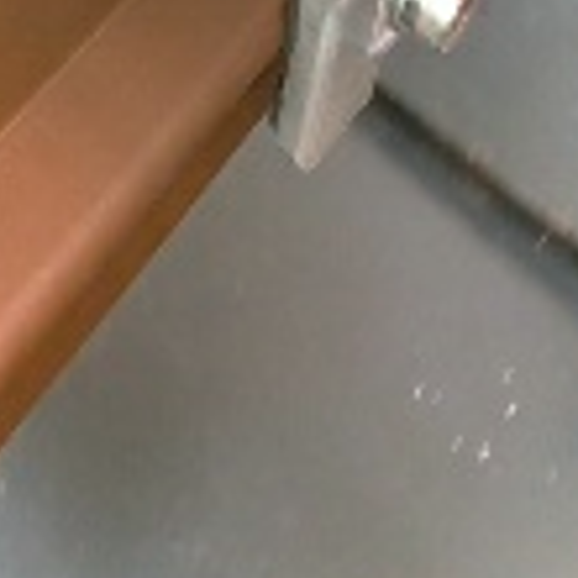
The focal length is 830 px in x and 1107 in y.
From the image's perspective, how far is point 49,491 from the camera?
20.8 cm

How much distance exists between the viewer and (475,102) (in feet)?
0.829

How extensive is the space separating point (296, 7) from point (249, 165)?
0.136 metres

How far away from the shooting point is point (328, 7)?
0.115 meters

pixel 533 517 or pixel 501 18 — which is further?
pixel 501 18

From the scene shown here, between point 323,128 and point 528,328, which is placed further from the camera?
point 528,328

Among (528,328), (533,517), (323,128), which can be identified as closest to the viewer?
(323,128)

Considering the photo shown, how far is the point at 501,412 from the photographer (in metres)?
0.236

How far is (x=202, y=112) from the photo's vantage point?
0.120m

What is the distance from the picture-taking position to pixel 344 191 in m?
0.257

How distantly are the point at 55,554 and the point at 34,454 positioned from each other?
0.020 m

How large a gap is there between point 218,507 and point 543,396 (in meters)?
0.091

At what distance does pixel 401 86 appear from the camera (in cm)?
25.9

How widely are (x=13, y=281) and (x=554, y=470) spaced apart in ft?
0.548

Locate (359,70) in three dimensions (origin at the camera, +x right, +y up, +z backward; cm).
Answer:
(1.1, 2.5, -12.7)

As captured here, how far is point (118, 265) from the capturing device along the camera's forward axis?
12.0 centimetres

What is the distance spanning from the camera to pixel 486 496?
8.88 inches

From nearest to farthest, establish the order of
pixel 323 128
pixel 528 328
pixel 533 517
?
pixel 323 128 → pixel 533 517 → pixel 528 328

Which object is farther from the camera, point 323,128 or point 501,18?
point 501,18

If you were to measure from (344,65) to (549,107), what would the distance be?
0.459ft

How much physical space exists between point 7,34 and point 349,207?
15.5 cm

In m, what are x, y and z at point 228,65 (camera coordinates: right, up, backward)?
(-0.009, 0.025, -0.121)

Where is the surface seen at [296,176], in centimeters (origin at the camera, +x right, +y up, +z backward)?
(0.2, 2.6, -25.7)
